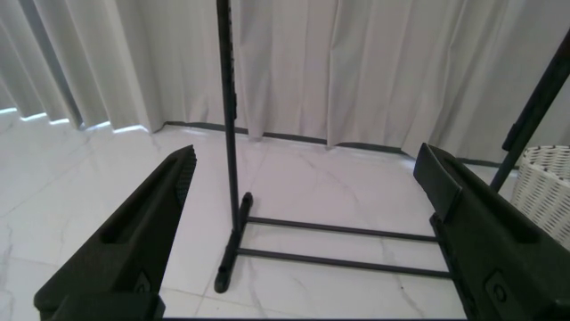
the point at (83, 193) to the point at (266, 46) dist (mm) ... 973
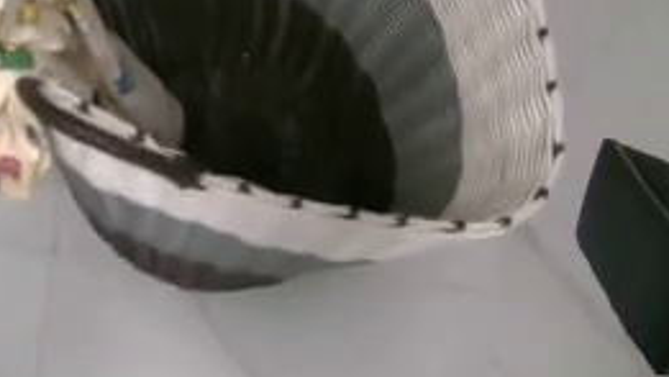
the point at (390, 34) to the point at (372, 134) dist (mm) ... 121
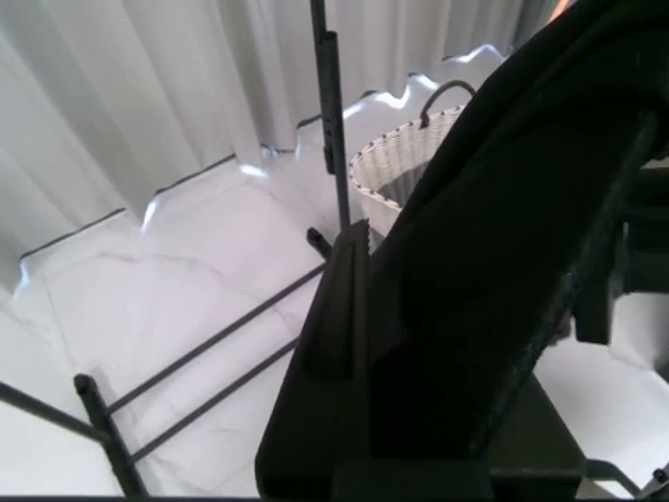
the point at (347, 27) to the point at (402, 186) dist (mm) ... 692
